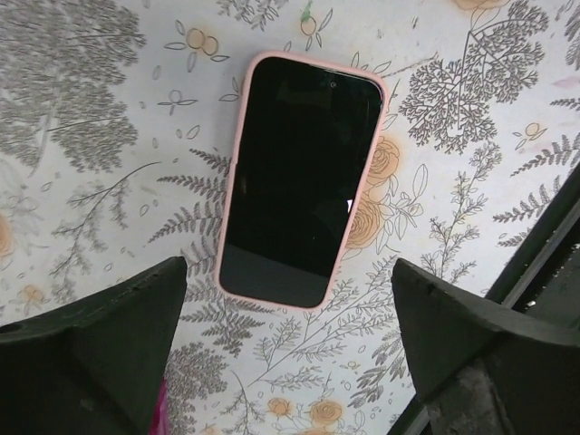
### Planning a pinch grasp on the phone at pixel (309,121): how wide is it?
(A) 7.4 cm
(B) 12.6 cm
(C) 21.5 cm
(A)

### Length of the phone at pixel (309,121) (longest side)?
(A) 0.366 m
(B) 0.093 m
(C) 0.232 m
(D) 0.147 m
(D)

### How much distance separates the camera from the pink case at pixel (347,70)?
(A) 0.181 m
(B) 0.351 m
(A)

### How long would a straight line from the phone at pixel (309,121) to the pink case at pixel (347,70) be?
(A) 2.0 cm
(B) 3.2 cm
(B)

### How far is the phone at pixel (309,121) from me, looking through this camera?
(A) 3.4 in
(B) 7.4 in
(B)

